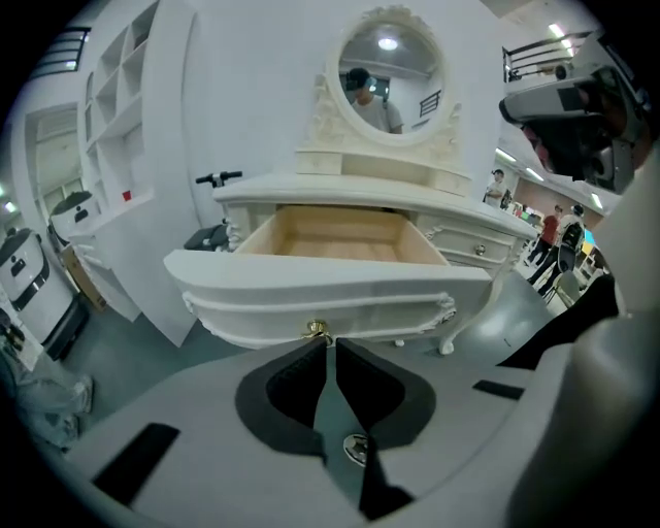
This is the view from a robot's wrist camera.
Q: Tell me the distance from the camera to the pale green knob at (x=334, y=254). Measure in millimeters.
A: This photo doesn't show any pale green knob.
Q: Where in the image can you see a brass knob?
A: (x=318, y=328)
Q: Depth estimate for the spot at pixel (x=353, y=201), please. Measure in millimeters.
A: The depth is 290 mm.
